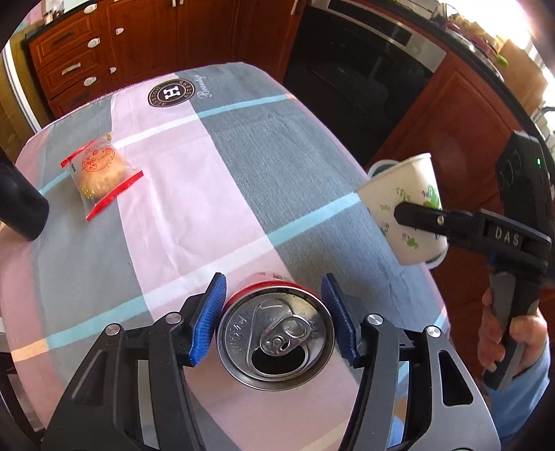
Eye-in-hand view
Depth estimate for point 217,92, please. 30.2 cm
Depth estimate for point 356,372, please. 16.4 cm
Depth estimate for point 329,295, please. 9.7 cm
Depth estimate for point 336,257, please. 21.4 cm
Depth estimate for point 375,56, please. 46.9 cm
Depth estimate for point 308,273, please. 20.1 cm
